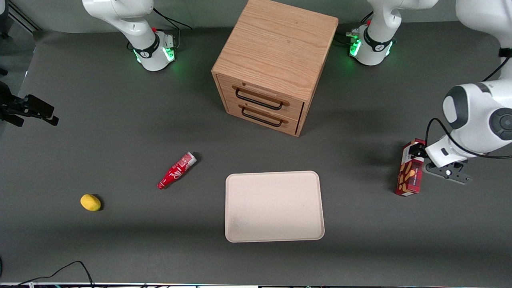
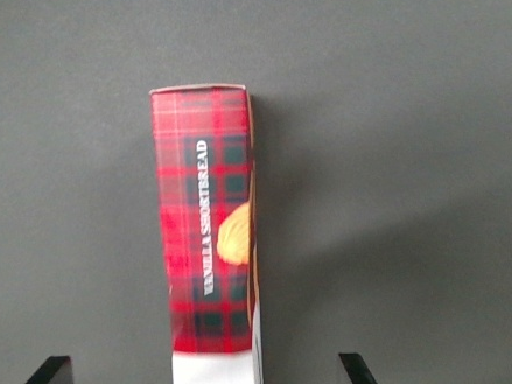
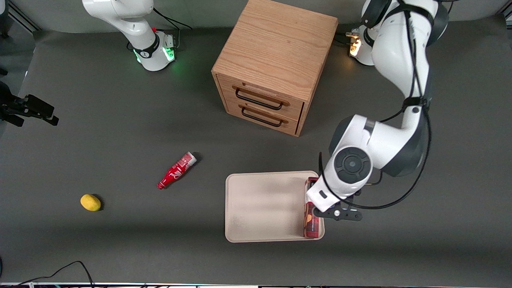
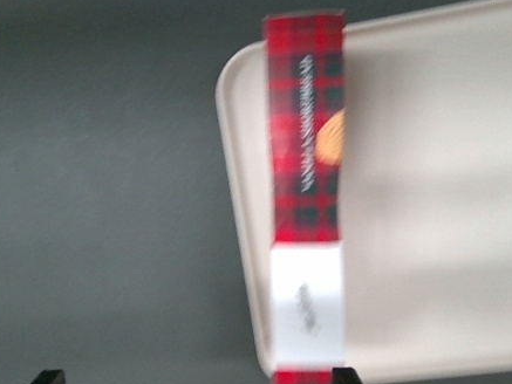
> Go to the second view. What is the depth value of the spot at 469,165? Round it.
Estimated at 0.29 metres.
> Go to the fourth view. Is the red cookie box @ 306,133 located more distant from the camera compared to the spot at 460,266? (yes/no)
no
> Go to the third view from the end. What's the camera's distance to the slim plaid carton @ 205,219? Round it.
Somewhere near 0.20 metres.
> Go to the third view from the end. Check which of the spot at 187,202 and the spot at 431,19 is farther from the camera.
It's the spot at 431,19.
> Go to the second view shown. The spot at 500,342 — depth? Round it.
Close to 0.31 metres.
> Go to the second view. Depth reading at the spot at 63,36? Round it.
The spot at 63,36 sits about 0.28 metres away.
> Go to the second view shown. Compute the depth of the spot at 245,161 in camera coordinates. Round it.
The spot at 245,161 sits about 0.20 metres away.
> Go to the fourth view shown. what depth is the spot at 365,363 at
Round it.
About 0.36 metres.
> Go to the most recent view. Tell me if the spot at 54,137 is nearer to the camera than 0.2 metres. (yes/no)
no
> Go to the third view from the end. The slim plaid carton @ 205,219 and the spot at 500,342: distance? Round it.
I'd say 0.24 metres.
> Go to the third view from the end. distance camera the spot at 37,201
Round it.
I'd say 0.30 metres.
